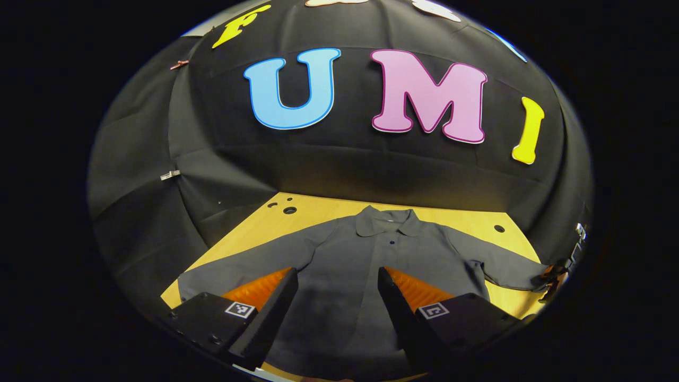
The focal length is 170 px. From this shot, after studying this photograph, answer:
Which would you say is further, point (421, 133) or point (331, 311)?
point (421, 133)

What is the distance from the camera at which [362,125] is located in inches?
17.53

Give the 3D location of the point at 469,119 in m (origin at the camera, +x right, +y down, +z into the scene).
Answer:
(0.364, -0.240, 0.322)

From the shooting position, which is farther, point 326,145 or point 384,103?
point 326,145

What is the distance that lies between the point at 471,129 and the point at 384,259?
0.477m

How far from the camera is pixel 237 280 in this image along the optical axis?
1.020 ft

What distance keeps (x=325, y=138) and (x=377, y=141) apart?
15.8cm

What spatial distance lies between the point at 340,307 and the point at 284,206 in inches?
19.23

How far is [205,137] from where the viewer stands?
566mm

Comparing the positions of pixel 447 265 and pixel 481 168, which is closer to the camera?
pixel 447 265

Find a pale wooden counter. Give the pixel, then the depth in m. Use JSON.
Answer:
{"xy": [319, 209], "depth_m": 0.636}

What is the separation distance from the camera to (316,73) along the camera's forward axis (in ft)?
1.206

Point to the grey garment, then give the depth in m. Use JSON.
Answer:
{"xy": [366, 266], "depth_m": 0.377}

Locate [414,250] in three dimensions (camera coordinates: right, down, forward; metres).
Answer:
(0.203, 0.169, 0.405)

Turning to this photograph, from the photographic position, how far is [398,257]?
0.394 metres

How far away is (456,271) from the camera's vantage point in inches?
11.85

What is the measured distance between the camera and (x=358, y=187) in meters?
0.608

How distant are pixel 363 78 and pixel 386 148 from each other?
248 mm

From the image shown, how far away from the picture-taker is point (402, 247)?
1.398ft
